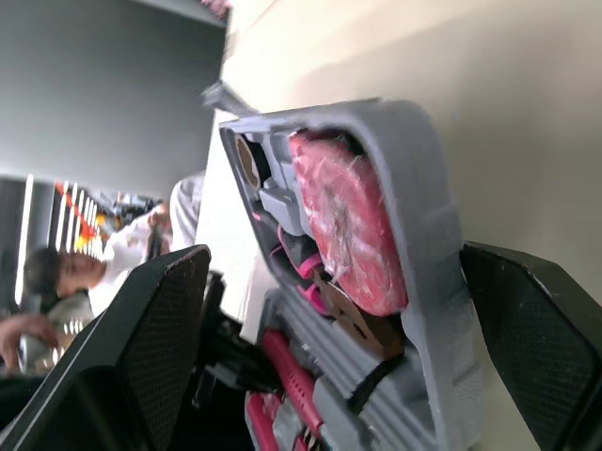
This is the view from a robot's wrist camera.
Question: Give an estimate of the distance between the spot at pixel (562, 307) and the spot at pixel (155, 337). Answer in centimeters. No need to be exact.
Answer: ~7 centimeters

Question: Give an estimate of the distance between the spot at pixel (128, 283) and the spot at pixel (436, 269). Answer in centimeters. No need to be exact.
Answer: ~7 centimeters

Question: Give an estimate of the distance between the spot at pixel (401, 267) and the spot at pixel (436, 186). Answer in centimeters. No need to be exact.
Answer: ~2 centimeters

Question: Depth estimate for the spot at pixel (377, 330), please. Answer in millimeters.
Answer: ~134 millimeters

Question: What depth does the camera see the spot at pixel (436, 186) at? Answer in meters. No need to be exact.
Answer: ~0.08 meters

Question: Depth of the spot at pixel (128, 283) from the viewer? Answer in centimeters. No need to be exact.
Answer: ~7 centimeters

